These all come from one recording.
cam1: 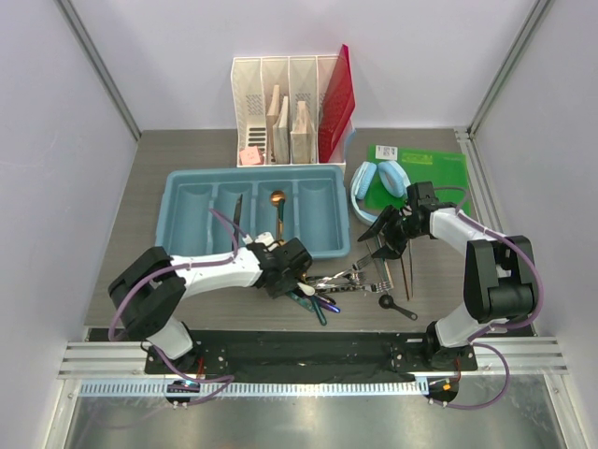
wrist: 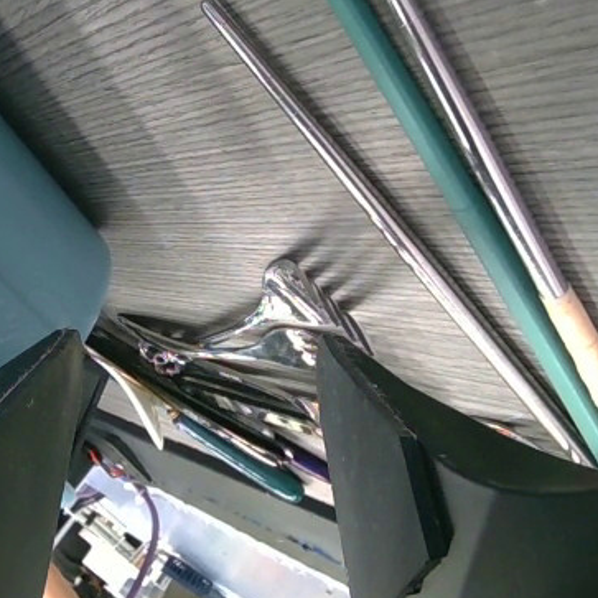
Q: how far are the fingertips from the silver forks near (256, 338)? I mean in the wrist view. ~9.8 centimeters
